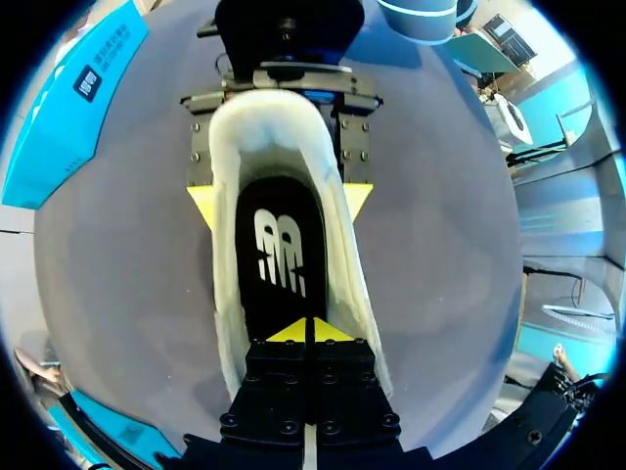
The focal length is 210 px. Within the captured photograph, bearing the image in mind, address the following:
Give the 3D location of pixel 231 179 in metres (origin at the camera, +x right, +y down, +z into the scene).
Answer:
(-0.036, -0.027, 0.085)

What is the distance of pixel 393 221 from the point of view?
185mm

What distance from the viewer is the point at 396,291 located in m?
0.18

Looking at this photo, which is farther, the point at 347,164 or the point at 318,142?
the point at 347,164

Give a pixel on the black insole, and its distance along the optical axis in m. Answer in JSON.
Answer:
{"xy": [278, 255], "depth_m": 0.132}

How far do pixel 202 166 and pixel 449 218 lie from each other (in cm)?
23.7

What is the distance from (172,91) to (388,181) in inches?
11.08

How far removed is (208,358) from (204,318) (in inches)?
1.75

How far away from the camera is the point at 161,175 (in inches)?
6.37

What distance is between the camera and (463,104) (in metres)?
0.21

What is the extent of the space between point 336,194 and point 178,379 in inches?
9.62

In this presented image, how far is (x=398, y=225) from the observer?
18.6 cm

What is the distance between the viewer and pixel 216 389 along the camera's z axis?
15.9 cm

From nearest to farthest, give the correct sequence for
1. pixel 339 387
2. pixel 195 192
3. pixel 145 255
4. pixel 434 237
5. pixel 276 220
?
1. pixel 339 387
2. pixel 195 192
3. pixel 276 220
4. pixel 145 255
5. pixel 434 237

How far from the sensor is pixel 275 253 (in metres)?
0.13

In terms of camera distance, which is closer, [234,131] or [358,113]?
[234,131]

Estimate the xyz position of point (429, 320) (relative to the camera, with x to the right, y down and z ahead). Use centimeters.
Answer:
(13.0, 8.9, 18.7)

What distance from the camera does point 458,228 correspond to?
0.20m
